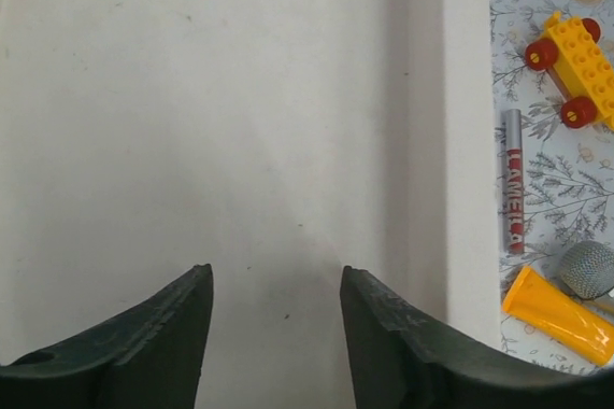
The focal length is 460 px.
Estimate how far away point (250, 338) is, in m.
0.158
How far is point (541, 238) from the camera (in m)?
0.409
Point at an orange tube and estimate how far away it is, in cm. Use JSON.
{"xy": [534, 301], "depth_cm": 38.5}
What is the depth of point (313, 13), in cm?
17.9
